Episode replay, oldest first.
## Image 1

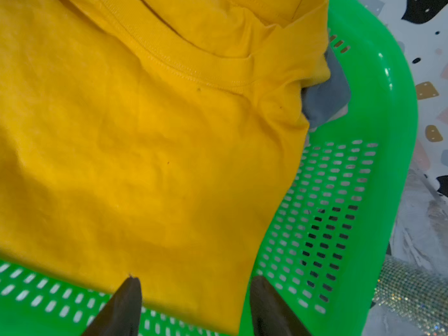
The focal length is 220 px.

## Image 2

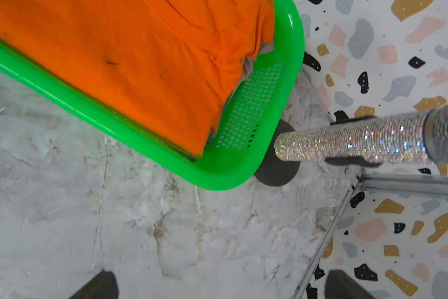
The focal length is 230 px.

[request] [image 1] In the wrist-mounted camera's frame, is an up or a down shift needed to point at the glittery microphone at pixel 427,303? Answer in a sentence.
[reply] Head down to aim at the glittery microphone at pixel 427,303.
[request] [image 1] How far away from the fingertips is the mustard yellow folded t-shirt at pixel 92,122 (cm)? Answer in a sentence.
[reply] Distance is 11.1 cm.
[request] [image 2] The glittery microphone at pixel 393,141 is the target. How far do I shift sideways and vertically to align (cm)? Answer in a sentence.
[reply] Move the gripper 13.6 cm right and 1.5 cm up.
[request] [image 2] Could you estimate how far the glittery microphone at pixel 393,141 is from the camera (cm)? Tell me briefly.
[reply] Roughly 18.2 cm from the viewpoint.
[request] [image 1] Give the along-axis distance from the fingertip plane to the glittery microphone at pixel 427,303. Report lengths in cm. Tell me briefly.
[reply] Approx. 2.5 cm.
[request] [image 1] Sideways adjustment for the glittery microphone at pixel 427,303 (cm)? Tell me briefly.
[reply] Probably 14.6 cm right.
